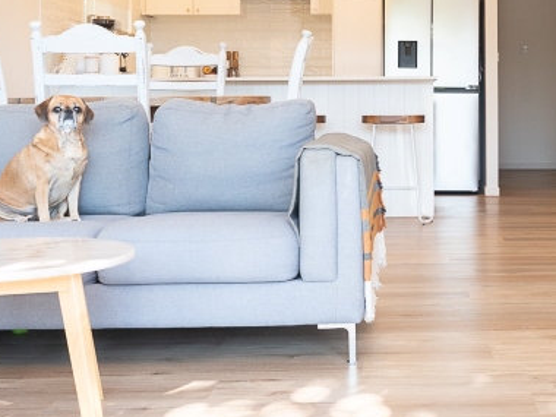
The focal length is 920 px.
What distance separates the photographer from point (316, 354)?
9.51 ft

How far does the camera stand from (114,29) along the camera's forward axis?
7.20m

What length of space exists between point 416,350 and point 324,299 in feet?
1.30

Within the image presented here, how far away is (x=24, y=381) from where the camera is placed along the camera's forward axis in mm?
2555

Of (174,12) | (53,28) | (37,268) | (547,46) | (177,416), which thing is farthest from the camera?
(547,46)

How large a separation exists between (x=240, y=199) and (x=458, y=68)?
5.25 meters

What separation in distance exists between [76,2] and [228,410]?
4672mm

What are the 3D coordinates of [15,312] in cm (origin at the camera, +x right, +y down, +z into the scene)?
(-77, 31, 268)

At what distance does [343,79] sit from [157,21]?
288cm

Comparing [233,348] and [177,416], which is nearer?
[177,416]

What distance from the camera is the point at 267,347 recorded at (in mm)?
2977

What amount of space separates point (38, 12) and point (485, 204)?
361 centimetres

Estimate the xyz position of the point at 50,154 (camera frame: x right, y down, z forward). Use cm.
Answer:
(-73, -17, 291)

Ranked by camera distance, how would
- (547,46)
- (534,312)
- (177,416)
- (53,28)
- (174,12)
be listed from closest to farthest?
1. (177,416)
2. (534,312)
3. (53,28)
4. (174,12)
5. (547,46)

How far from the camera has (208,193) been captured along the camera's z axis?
3.13m

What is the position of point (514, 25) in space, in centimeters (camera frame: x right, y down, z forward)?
(263, -207, 1064)

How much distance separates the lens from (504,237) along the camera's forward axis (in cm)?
540

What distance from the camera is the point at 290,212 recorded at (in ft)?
9.21

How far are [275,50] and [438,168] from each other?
6.09 ft

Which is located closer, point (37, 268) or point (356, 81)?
point (37, 268)

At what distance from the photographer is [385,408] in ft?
7.88

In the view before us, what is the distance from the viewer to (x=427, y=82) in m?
6.29

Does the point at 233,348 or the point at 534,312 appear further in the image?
the point at 534,312
